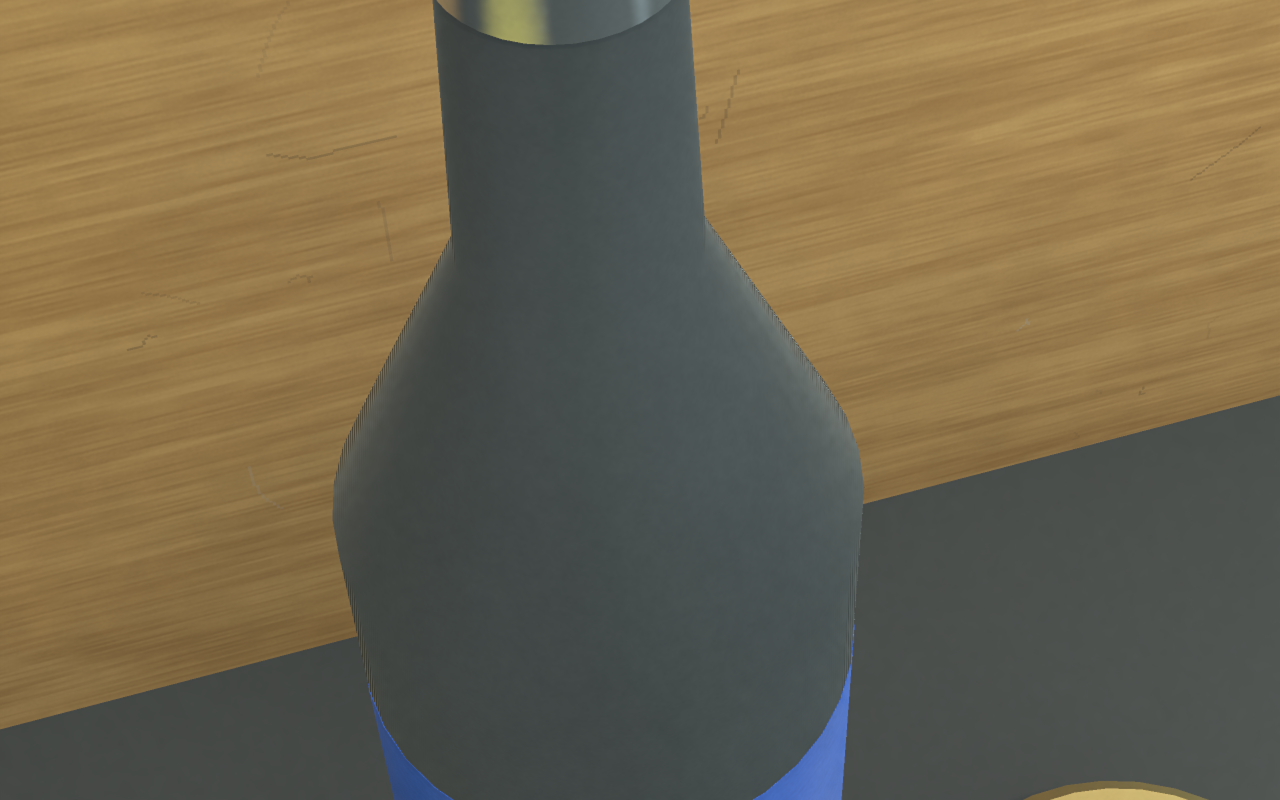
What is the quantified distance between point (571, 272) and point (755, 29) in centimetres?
16.7

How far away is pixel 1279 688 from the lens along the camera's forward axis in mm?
522

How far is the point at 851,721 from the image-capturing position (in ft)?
1.706

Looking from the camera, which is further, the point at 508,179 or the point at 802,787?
the point at 802,787

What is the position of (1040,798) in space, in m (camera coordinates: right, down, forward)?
(0.081, 0.081, 0.469)

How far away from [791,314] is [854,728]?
96mm

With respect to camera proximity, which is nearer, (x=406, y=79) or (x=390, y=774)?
(x=390, y=774)

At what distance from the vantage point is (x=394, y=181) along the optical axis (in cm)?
43.1

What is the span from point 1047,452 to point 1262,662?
7.3 cm

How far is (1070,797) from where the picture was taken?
0.467 meters

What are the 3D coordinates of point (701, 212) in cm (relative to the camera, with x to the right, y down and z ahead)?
(0.8, -2.3, 28.4)

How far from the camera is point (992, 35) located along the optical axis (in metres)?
0.448

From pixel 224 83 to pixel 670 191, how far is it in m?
0.154

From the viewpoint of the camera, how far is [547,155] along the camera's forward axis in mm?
259

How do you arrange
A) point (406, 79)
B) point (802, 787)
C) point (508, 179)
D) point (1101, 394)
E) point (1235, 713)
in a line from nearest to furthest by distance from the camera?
1. point (508, 179)
2. point (802, 787)
3. point (406, 79)
4. point (1235, 713)
5. point (1101, 394)

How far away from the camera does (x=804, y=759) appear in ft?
1.130

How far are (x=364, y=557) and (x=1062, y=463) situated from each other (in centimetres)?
28.3

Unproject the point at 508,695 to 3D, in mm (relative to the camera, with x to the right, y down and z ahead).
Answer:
(-18, 39, 309)

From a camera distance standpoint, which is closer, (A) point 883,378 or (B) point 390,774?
(B) point 390,774

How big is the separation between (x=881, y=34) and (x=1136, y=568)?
0.167 m

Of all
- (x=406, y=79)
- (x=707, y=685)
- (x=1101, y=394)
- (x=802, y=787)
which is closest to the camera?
(x=707, y=685)

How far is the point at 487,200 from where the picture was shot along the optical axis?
0.882 ft

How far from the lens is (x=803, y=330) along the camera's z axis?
500 millimetres
